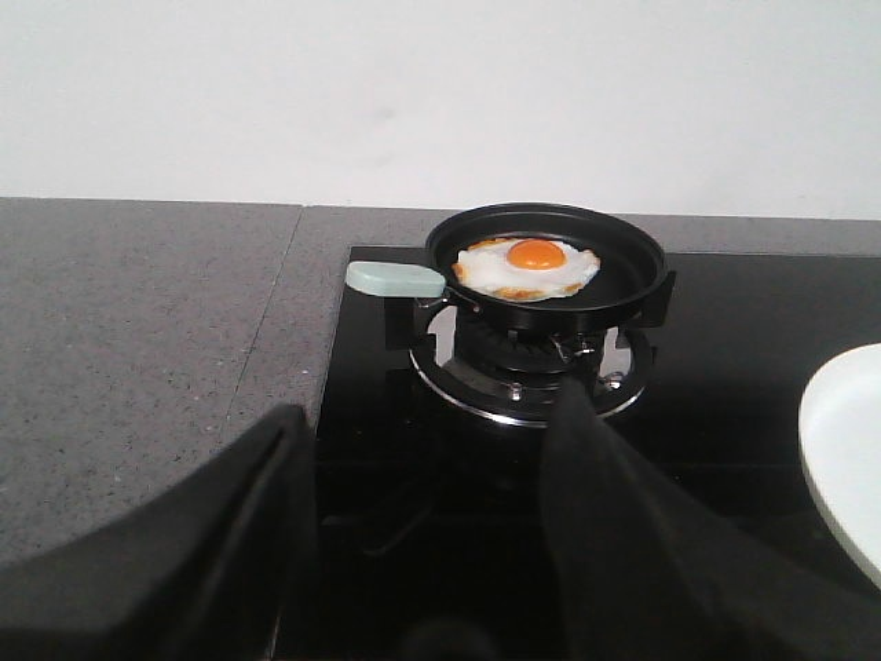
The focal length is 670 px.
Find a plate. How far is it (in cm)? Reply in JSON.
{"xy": [840, 413], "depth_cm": 37.9}
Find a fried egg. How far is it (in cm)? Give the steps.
Position in the image: (510, 269)
Edge pixels: (453, 267), (597, 272)
Apparent size = √((597 - 453)² + (272 - 267)²) = 144 px
True size ≈ 10.1 cm
Distance = focal length × true size / apparent size = 670 × 10.1 / 144 = 47.0 cm
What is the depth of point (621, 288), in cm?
46.5
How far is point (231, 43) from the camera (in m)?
0.641
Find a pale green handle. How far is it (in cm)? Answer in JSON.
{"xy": [377, 278], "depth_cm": 36.9}
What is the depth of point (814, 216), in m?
0.759
